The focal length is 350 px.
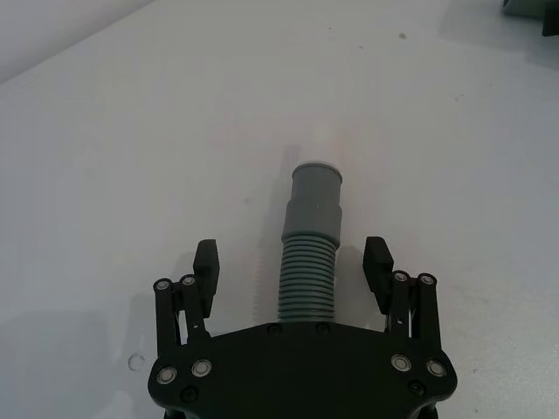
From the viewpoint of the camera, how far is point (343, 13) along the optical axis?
28.9 centimetres

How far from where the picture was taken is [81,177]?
0.208 m

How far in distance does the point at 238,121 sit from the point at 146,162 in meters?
0.064

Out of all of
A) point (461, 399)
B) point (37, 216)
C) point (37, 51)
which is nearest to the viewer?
point (461, 399)

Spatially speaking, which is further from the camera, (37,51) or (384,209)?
(37,51)

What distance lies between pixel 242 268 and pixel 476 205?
0.444 ft

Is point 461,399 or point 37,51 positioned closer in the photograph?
point 461,399

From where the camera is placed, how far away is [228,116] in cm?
23.0

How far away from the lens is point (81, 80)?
0.843ft

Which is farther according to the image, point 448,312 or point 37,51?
point 37,51

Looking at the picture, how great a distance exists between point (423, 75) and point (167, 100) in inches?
7.29

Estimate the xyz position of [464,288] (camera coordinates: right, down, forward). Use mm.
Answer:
(91, 42, 169)

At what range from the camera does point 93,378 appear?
155 millimetres

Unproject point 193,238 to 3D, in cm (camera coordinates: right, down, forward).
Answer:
(-4.8, 1.9, 18.7)

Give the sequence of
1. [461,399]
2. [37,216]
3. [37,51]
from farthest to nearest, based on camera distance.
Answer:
[37,51] > [37,216] > [461,399]

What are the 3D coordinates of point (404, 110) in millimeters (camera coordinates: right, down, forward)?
(83, -63, 230)

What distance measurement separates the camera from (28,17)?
10.55 inches

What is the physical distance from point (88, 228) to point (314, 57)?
195 mm

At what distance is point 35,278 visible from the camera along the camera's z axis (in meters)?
0.174

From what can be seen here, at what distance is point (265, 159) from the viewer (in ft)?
0.694

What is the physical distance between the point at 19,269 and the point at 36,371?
53 millimetres

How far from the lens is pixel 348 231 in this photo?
0.601 ft
